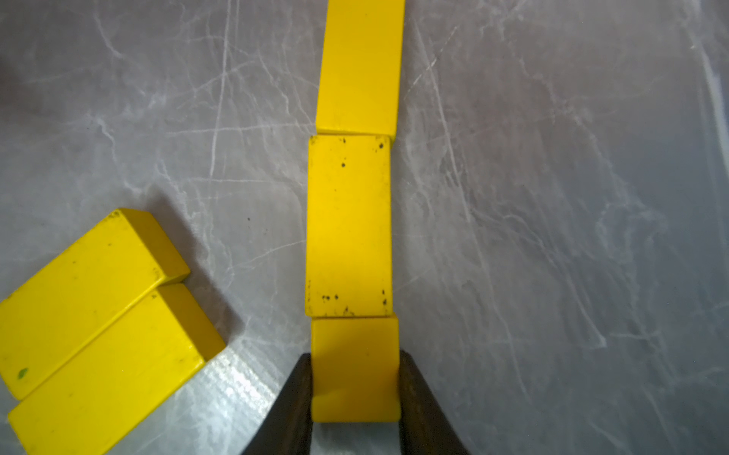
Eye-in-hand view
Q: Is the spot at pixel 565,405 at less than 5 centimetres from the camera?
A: No.
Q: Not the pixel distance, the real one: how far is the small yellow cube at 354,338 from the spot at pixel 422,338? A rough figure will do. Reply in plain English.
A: Going straight from the small yellow cube at 354,338 to the spot at pixel 422,338 covers 3 centimetres.
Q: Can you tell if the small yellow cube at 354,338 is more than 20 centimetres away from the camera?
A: No.
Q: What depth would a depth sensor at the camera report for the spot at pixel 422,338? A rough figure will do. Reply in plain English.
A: The range from the camera to the spot at pixel 422,338 is 10 centimetres.
